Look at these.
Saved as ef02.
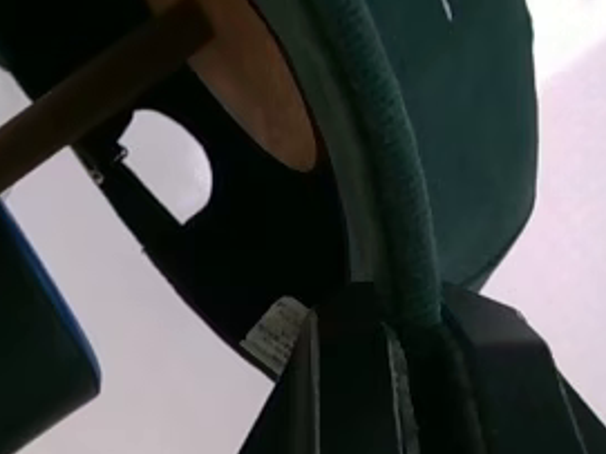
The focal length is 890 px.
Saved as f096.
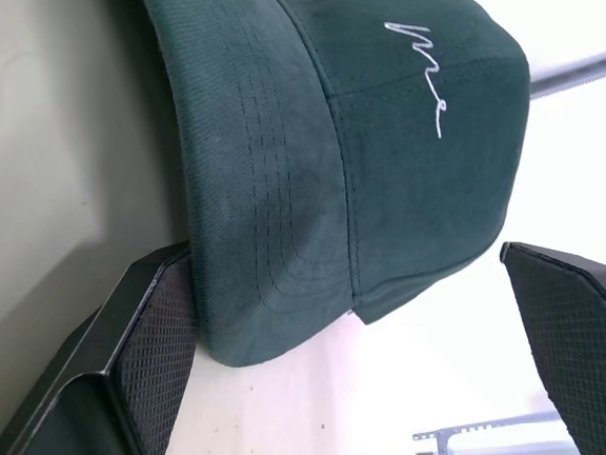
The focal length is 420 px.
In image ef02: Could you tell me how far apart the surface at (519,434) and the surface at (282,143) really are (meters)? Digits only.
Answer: 0.147
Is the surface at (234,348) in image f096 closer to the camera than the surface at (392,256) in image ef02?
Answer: no
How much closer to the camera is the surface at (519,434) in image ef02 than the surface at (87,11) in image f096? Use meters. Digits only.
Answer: 0.030
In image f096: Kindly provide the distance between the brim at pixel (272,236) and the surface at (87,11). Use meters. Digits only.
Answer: 0.072
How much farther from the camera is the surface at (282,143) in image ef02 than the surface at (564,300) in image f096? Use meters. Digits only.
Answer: 0.132
